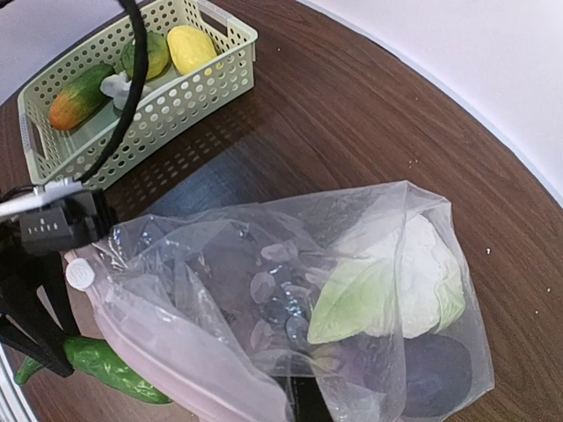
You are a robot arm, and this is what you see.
Looking through the camera, pixel (482,405) is about 221 mm away.
The difference in camera distance, pixel (420,23) minus pixel (301,211), is 68 mm.
The distance from the camera to pixel (519,365) is 234 mm.
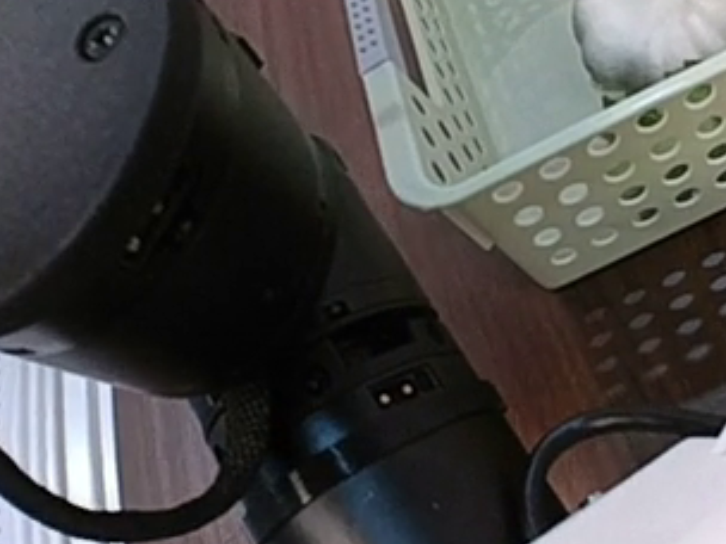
Looking through the camera, pixel (483,65) is about 338 mm away.
The difference in camera distance, pixel (168,483) minus pixel (569,230), is 106 mm.
The distance from the camera to pixel (263,261) is 112 mm.
